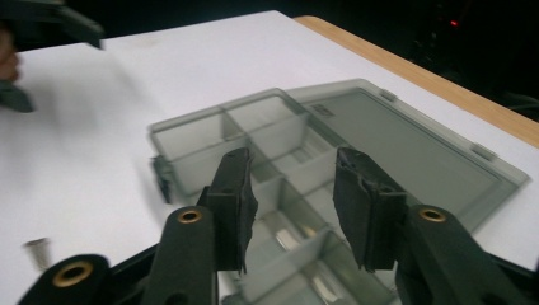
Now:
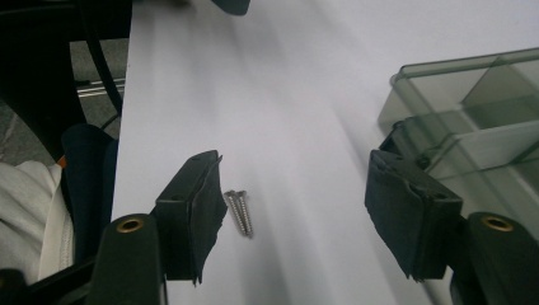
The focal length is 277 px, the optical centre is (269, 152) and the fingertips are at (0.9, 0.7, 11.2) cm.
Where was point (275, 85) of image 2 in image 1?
[85, 151]
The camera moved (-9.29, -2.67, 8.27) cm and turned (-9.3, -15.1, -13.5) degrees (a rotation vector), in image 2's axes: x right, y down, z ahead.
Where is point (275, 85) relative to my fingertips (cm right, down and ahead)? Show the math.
Same point in image 1: (85, 151)
Lens distortion: small
Without the rotation = (85, 151) rotated by (9.3, 15.1, 13.5) degrees = (182, 78)
Disparity in x = 182 - 275 = -93 px
Pixels from centre = 182 - 269 = -87 px
Depth = (focal length * move right - pixels from centre * move ahead) / disparity = (277 * (-9.29) - (-87) * 8.27) / (-93) = (-2573.33 - (-719.49)) / (-93) = -1853.84 / (-93) = 19.9 cm
Right of the camera = (x - centre x) * depth / focal length = (275 - 269) * 19.9 / 277 = 0.4 cm
Down from the camera = (y - centre y) * depth / focal length = (85 - 152) * 19.9 / 277 = -4.8 cm
Offset = (right, down, depth) - fingertips = (0.4, -4.8, 19.9) - (0.9, 0.7, 11.2) = (-0.5, -5.5, 8.7) cm
If I closed now, would that point be between the fingertips? no
